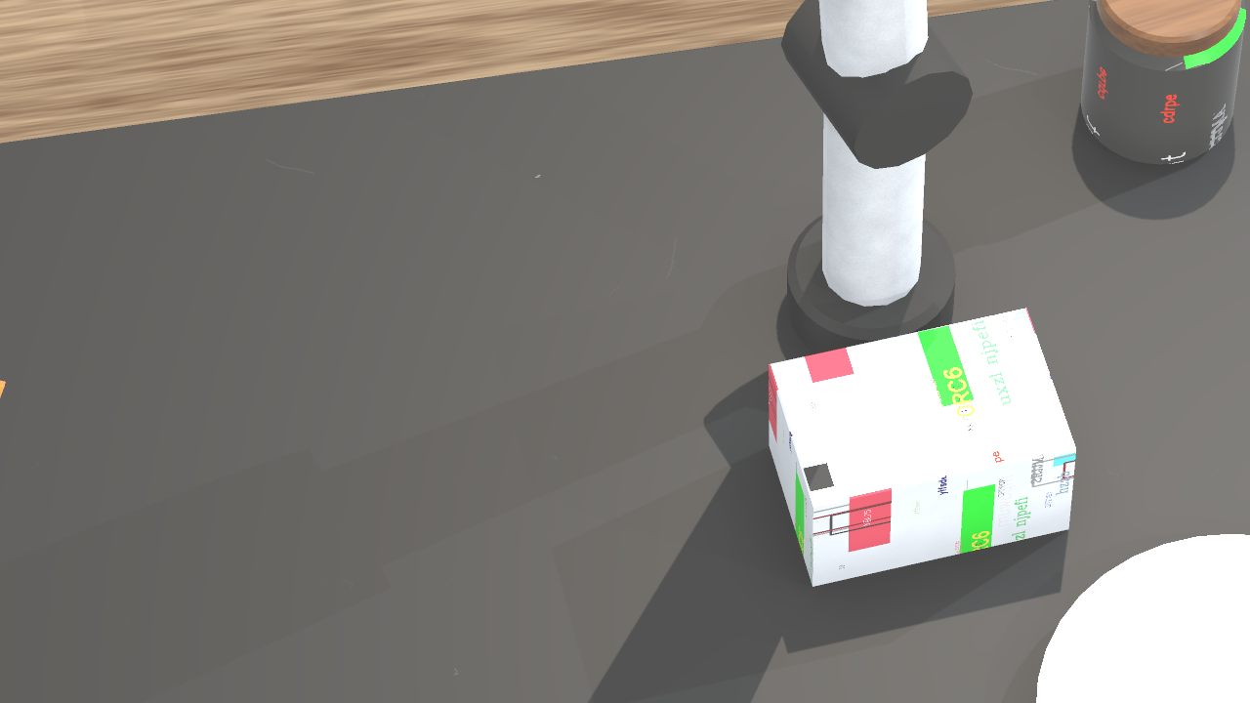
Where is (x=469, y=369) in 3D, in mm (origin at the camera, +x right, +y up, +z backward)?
(-74, -9, -2256)

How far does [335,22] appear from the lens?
2491 mm

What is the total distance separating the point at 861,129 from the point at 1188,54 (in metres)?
0.230

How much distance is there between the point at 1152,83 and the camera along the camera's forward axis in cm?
225.1

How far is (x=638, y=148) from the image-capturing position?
2.326m

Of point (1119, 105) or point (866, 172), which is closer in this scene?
point (866, 172)

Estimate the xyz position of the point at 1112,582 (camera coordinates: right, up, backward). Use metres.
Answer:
(0.223, -0.106, -2.162)

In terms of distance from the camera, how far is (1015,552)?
7.189 feet

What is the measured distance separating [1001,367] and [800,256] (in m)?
0.131

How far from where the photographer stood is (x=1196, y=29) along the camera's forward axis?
7.315 feet

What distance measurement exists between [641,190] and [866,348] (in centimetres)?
19.0

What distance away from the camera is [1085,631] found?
2.150 m

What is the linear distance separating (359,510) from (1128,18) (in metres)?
0.430

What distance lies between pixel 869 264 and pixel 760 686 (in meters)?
0.205

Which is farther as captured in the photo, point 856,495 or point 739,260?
point 739,260

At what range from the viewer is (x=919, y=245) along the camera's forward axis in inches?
87.05

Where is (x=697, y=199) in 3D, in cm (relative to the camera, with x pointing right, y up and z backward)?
(3.5, 7.4, -230.8)

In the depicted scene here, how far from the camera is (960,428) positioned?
2.146 metres

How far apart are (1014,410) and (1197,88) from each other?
0.687 feet

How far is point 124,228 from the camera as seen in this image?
2.308m
